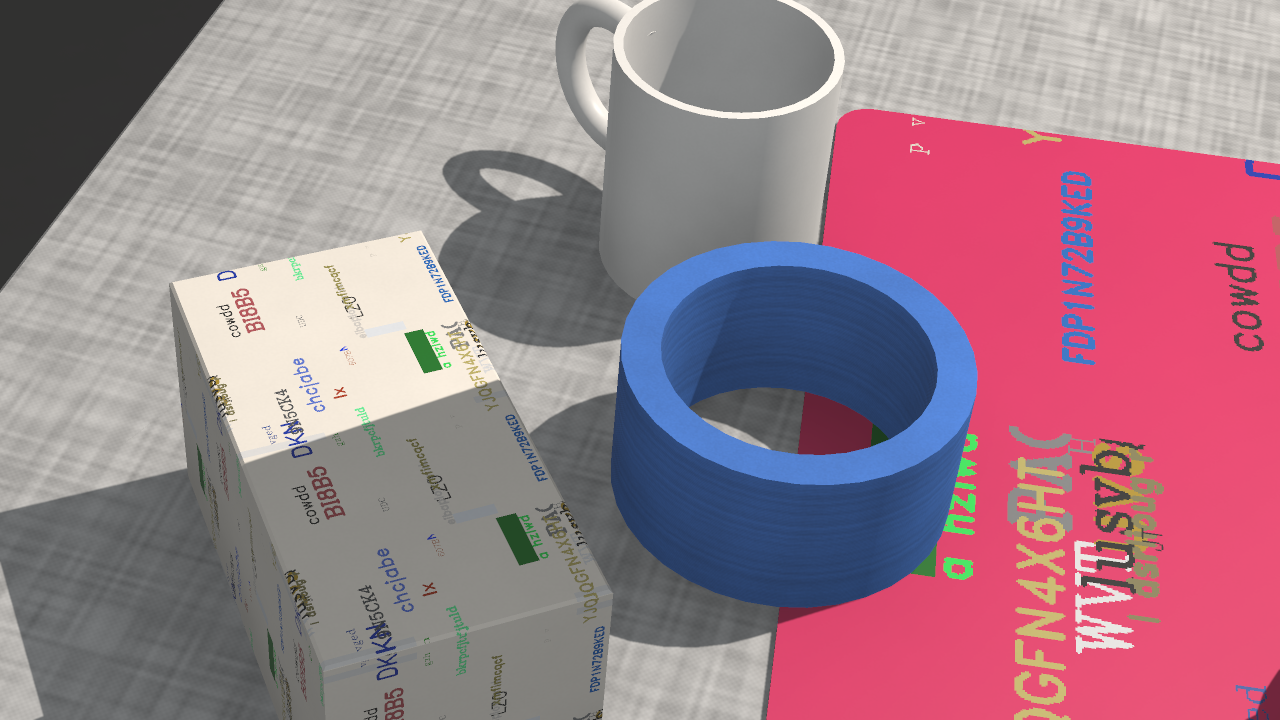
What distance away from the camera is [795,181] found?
0.669m

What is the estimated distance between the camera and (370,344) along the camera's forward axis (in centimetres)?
57.1

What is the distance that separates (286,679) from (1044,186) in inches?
13.15

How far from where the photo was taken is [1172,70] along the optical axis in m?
0.815

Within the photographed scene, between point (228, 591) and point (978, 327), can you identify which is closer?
point (228, 591)

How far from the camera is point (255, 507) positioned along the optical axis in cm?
53.1

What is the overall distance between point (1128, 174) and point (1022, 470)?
15.4 cm

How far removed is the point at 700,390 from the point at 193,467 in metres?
0.149

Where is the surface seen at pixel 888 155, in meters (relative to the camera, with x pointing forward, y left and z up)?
(0.761, -0.084, 0.069)

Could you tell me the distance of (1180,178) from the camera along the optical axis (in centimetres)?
76.3

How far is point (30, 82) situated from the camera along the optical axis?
1763 mm

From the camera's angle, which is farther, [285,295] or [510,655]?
[285,295]

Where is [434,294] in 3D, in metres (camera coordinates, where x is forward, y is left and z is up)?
(0.586, 0.054, 0.017)

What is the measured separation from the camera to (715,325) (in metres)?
0.648

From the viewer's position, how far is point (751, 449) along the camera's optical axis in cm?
58.5

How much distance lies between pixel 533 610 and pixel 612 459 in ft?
0.430

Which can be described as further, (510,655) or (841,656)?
(841,656)
